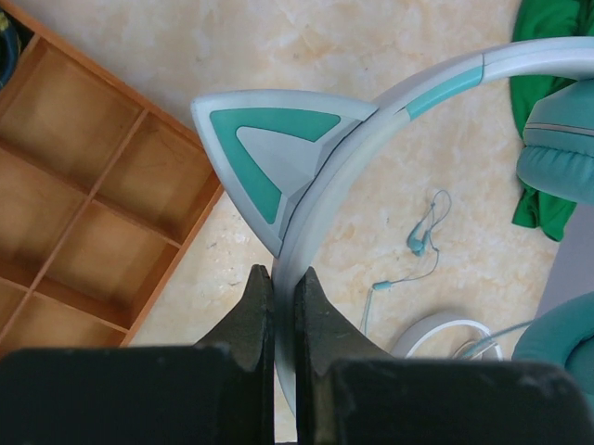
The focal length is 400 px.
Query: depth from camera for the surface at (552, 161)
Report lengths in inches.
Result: 4.9 in
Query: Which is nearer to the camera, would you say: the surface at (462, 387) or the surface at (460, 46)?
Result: The surface at (462, 387)
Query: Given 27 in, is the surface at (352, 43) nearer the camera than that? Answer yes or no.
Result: Yes
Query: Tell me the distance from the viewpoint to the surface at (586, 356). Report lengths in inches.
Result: 6.5 in
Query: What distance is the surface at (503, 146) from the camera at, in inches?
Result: 22.4 in
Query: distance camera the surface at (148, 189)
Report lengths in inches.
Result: 14.3 in
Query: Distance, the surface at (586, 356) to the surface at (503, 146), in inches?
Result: 18.5 in
